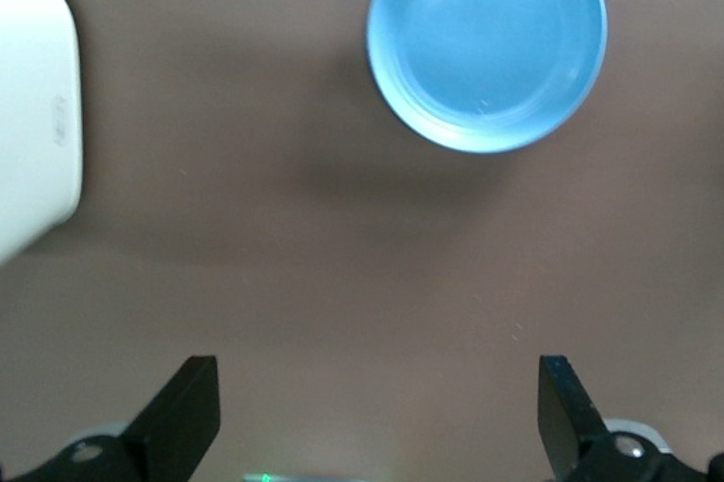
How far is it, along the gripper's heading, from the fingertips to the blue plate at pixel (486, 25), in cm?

31.7 centimetres.

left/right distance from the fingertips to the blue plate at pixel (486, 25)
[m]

Right: 0.071 metres.

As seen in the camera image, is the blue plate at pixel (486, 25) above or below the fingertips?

Above.

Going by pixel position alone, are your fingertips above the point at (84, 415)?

Yes.

